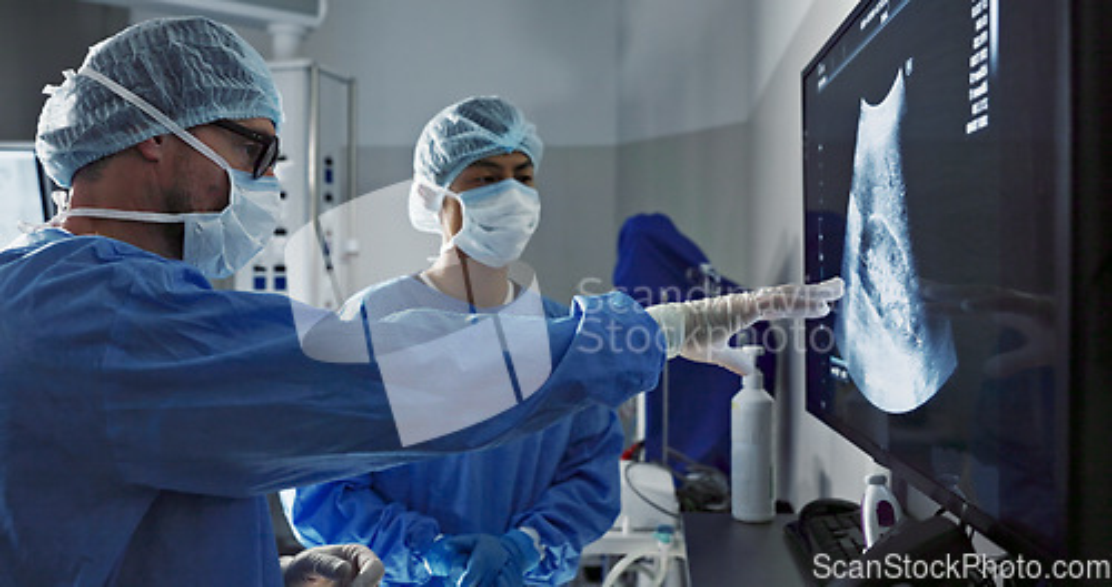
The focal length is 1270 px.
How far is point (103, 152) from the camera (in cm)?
127.9
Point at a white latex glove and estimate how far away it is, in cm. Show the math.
Location: (737, 316)
Edge pixels: (666, 339), (844, 290)
Size in the image = √((844 − 666)² + (339 − 290)²) = 185 px
True size ≈ 19.1 cm
Distance from the camera = focal length × true size / size in the image = 1270 × 19.1 / 185 = 131.1 cm
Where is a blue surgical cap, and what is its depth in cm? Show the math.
Location: (159, 78)
Edge pixels: (36, 136), (259, 54)
Size in the image = √((259 − 36)² + (136 − 54)²) = 238 px
True size ≈ 24.5 cm
Distance from the camera = focal length × true size / size in the image = 1270 × 24.5 / 238 = 130.7 cm
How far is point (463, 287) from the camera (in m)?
1.914
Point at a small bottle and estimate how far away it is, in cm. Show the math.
Location: (752, 448)
Edge pixels: (750, 345), (752, 521)
Size in the image = √((752 − 750)² + (521 − 345)²) = 176 px
True size ≈ 26.0 cm
Distance from the camera = focal length × true size / size in the image = 1270 × 26.0 / 176 = 187.6 cm
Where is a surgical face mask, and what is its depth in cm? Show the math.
Location: (207, 227)
Edge pixels: (81, 74), (261, 250)
Size in the image = √((261 − 81)² + (250 − 74)²) = 252 px
True size ≈ 27.3 cm
Distance from the camera = focal length × true size / size in the image = 1270 × 27.3 / 252 = 137.6 cm
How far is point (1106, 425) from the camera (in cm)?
97.3
